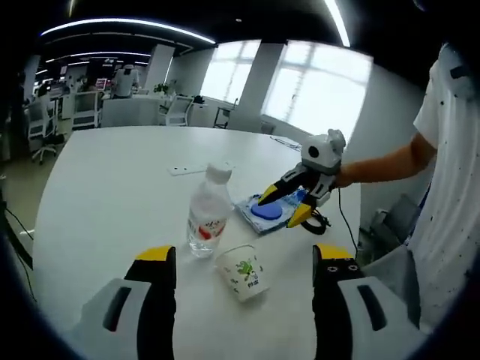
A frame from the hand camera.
Question: For grasp planning, which is the physically smaller object: the white cap near (x=219, y=172) or the paper cup?
Answer: the white cap

Question: Which way, up or down in the image, would the white cap near (x=219, y=172) have to slide to end up at the paper cup?
Answer: down

